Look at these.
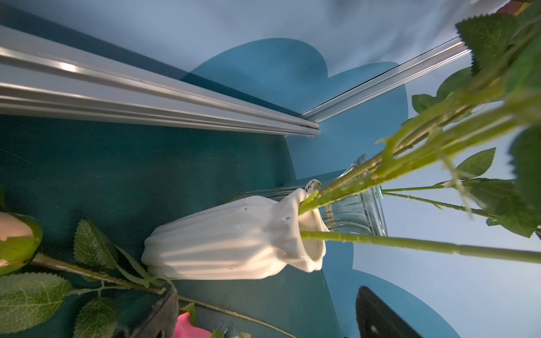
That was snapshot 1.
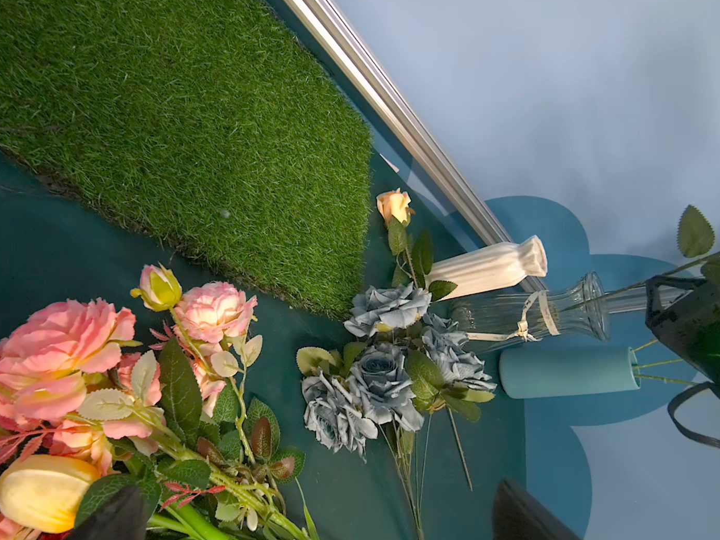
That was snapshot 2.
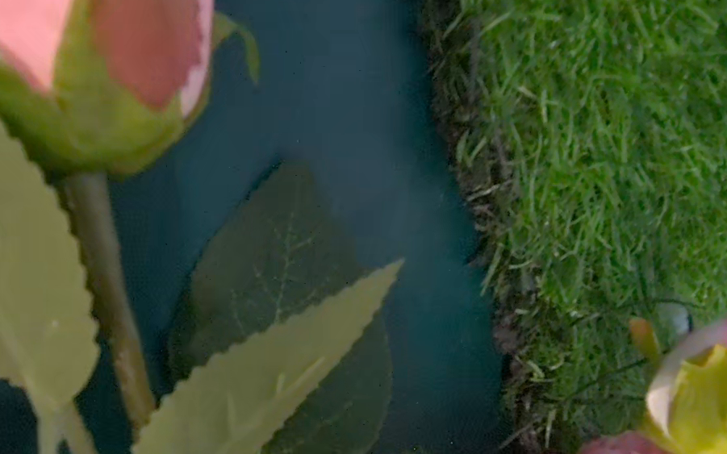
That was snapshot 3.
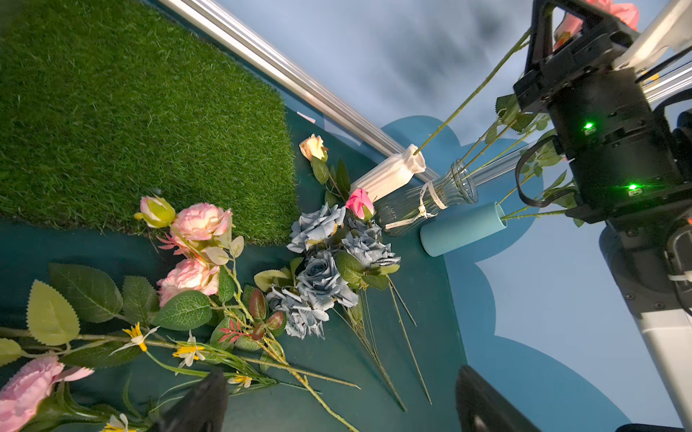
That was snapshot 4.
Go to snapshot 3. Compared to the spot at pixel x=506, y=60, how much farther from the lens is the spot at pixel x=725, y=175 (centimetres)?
about 5.6 centimeters
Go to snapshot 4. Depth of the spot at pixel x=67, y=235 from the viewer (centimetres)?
about 23.1 centimeters
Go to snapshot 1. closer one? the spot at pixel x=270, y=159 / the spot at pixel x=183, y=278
the spot at pixel x=183, y=278
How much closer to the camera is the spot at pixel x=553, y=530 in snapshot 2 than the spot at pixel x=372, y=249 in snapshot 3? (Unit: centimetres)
5.0 centimeters
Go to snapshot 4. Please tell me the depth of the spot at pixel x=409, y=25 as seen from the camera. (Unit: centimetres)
about 39.9 centimeters
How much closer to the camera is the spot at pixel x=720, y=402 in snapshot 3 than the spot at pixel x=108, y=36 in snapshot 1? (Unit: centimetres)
2.9 centimeters
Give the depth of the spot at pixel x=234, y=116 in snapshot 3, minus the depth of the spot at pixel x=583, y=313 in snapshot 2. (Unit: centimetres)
-42.8 centimeters
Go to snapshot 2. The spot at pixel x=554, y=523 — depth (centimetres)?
about 7.7 centimeters
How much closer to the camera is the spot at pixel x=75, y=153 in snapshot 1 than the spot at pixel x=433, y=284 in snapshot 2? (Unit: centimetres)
36.9 centimeters
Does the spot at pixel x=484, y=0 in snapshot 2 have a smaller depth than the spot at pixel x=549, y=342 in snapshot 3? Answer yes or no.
no
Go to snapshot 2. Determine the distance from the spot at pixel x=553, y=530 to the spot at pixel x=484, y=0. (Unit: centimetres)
about 48.6 centimeters
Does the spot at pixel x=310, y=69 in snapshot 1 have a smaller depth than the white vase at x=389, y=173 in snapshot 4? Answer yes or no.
yes
